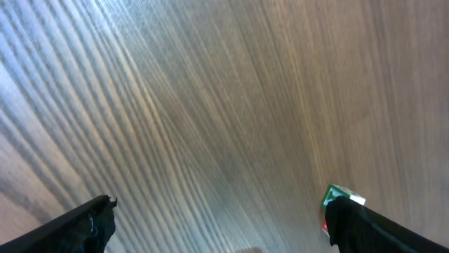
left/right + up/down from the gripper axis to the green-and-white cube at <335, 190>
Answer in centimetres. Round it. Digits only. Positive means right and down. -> 13, 12
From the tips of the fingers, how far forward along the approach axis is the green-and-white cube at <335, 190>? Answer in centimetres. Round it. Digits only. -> 14
